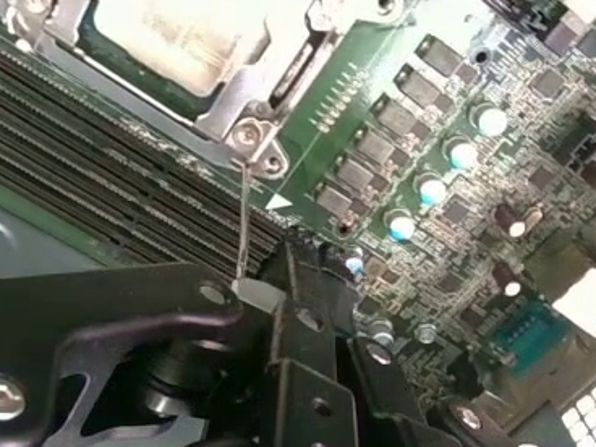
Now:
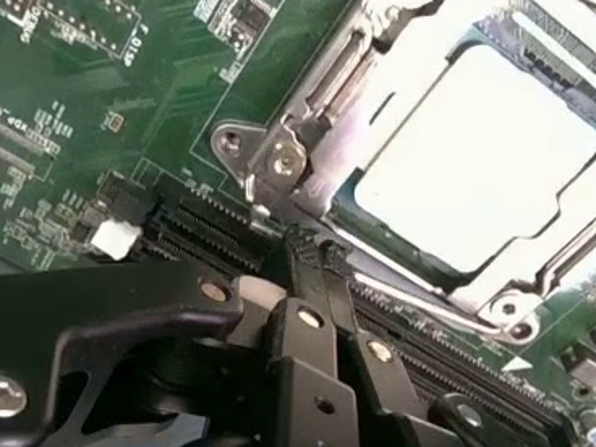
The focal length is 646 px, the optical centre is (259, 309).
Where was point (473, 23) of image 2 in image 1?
out of view
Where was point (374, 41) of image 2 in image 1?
out of view
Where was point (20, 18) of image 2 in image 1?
out of view
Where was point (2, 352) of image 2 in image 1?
on the gripper
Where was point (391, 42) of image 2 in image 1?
out of view
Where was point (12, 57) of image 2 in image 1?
out of view
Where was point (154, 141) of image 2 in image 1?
out of view
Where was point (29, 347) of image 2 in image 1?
on the gripper
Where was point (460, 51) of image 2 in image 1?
out of view
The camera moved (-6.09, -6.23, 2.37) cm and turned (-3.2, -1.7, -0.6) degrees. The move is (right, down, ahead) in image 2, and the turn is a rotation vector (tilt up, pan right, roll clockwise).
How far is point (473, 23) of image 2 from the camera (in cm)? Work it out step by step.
In image 1: out of view, so can't triangulate
Depth by eye ≈ 12.6 cm
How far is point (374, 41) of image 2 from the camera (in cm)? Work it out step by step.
In image 1: out of view, so can't triangulate
Depth by eye ≈ 13.1 cm
